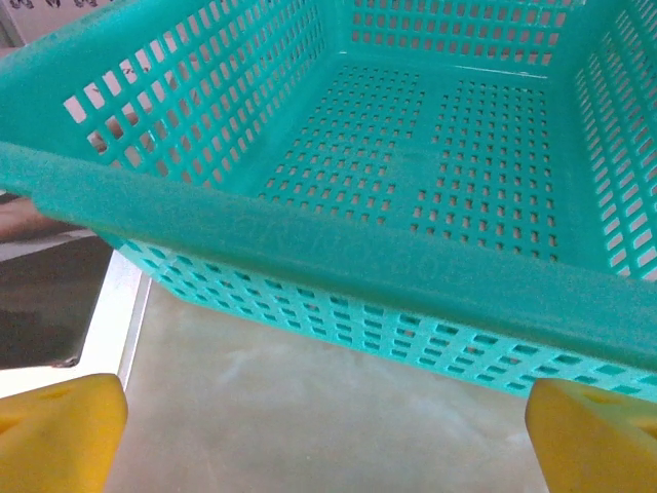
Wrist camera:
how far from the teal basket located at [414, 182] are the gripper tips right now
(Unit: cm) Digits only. 17.8
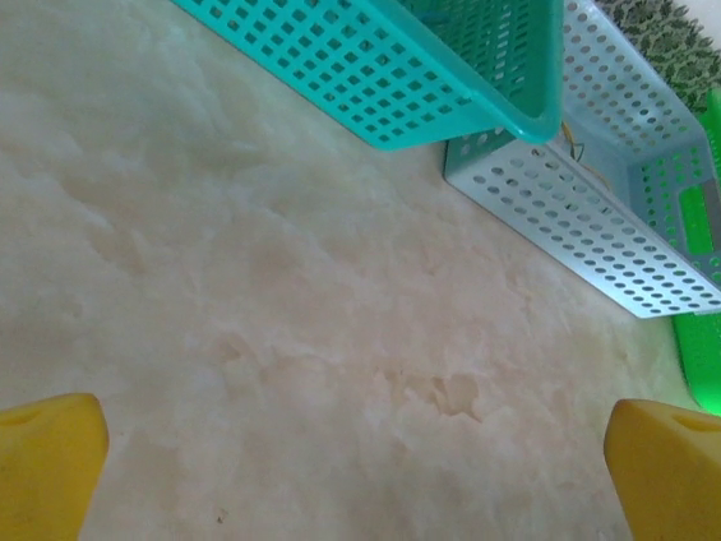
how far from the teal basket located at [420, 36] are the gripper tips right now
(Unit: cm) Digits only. 16.8
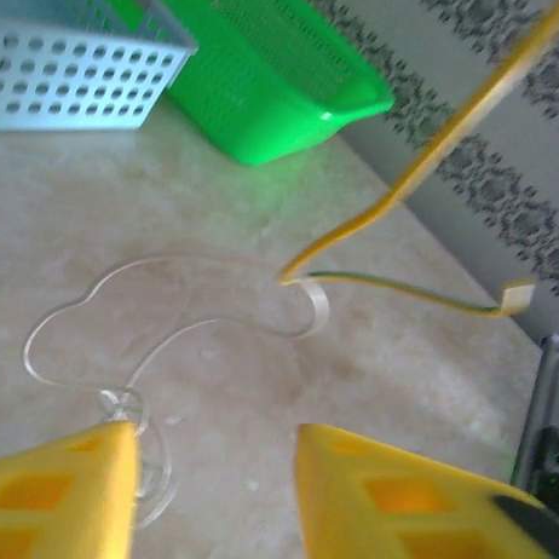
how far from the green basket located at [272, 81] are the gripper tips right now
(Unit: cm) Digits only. 32.5
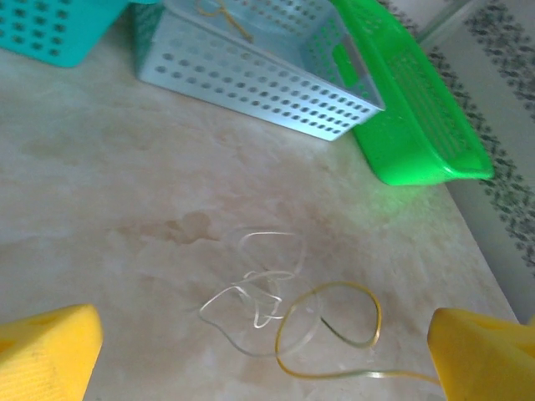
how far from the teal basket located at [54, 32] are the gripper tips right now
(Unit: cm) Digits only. 23.8
